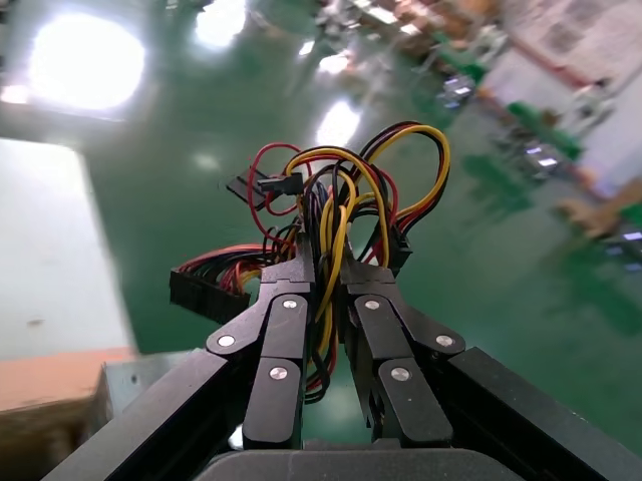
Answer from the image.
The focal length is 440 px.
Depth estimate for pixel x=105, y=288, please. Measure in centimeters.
about 79.2 centimeters

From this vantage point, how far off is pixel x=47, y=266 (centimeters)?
about 76.3 centimeters

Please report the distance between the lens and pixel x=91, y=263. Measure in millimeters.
about 816 millimeters

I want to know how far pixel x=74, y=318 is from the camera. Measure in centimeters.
about 71.8 centimeters

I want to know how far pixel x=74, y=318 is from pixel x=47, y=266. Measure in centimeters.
about 12.4 centimeters

